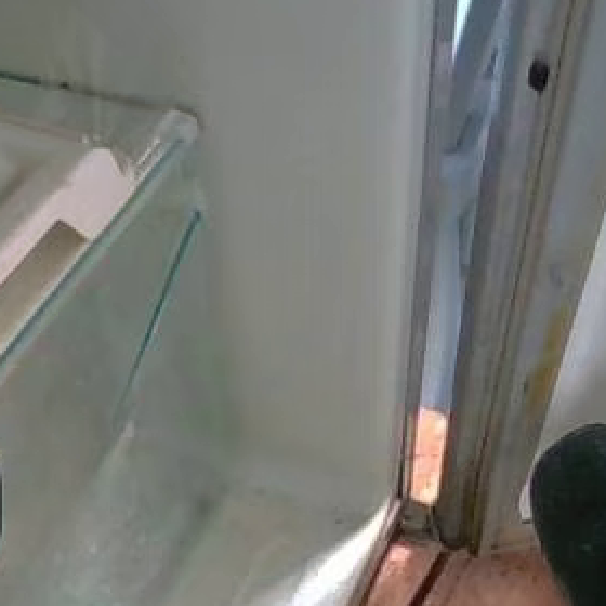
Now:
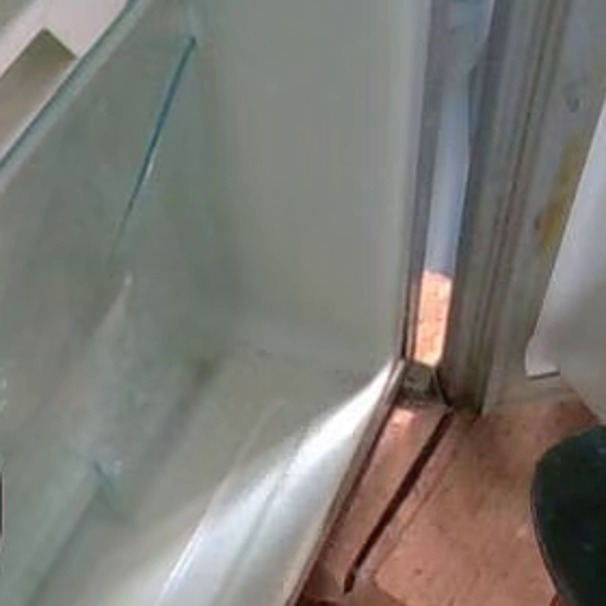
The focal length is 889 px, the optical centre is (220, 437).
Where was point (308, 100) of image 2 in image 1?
[306, 264]
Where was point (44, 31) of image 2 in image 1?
[59, 222]
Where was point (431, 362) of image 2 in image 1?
[428, 500]
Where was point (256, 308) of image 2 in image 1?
[256, 448]
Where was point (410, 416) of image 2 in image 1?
[406, 554]
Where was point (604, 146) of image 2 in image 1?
[589, 314]
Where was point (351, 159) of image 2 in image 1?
[348, 317]
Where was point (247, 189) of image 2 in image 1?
[248, 340]
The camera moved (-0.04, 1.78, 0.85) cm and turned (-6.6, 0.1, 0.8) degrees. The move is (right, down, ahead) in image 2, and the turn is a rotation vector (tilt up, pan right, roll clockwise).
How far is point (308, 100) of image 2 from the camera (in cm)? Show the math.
Match in image 1: (306, 264)
Lens distortion: small
Corrected for the turn = (306, 264) rotated by (6.6, -0.1, -0.8) degrees = (304, 154)
Parallax in y = 154 - 100 = 54 px
Pixels from centre = 154 - 437 = -283 px
Depth = (focal length × move down - pixels from centre × move ahead) / parallax = (889 × 1.78 - (-283) × 0.85) / 54 = (1582.42 - (-240.55)) / 54 = 1822.97 / 54 = 33.8 cm
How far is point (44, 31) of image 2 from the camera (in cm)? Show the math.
Match in image 1: (59, 222)
Lens distortion: small
Corrected for the turn = (59, 222) rotated by (6.6, -0.1, -0.8) degrees = (48, 112)
Parallax in y = 112 - 31 = 81 px
Pixels from centre = 112 - 437 = -325 px
Depth = (focal length × move down - pixels from centre × move ahead) / parallax = (889 × 1.78 - (-325) × 0.85) / 81 = (1582.42 - (-276.25)) / 81 = 1858.67 / 81 = 22.9 cm
